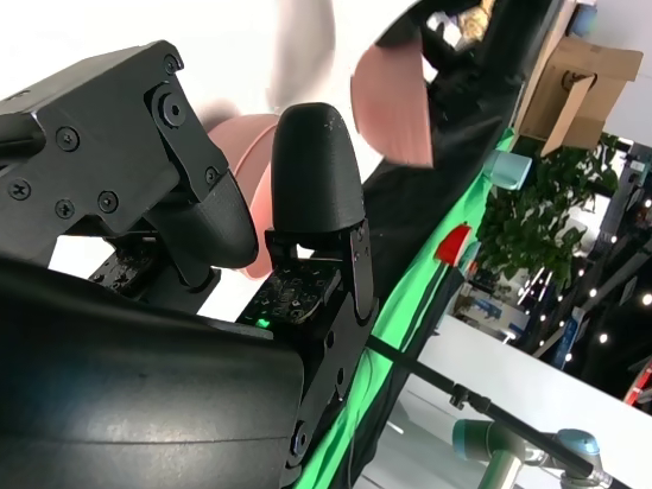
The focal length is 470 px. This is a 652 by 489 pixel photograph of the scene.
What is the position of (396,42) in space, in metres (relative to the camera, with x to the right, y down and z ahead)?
(0.053, -0.155, 0.358)

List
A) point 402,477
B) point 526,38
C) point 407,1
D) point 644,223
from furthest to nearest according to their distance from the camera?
point 644,223 > point 402,477 > point 407,1 > point 526,38

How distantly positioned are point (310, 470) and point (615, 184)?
3350mm

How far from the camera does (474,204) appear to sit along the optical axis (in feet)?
3.379

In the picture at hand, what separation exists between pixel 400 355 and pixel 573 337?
4.683 m

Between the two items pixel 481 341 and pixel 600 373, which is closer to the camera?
pixel 481 341

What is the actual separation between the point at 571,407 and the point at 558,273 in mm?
1874

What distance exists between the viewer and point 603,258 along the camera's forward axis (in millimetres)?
4732

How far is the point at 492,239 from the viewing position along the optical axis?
10.450ft

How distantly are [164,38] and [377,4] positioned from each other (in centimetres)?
29.0

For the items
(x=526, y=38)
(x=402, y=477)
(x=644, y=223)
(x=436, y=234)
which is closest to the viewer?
(x=526, y=38)

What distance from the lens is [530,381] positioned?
1.733 m

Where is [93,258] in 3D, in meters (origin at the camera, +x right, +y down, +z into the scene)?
(-0.140, 0.008, 0.278)

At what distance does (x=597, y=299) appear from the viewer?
4876mm

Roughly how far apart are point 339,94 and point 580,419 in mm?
1656

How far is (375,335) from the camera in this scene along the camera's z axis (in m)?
1.021

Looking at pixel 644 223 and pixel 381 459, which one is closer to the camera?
pixel 381 459

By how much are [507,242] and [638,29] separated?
1.685 metres

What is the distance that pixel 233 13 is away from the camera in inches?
12.17

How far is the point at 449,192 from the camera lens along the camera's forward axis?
96.1cm

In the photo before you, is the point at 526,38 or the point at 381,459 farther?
the point at 381,459

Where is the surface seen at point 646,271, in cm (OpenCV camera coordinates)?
(313.0, 26.1, 459.7)

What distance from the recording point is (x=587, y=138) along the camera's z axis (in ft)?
6.324
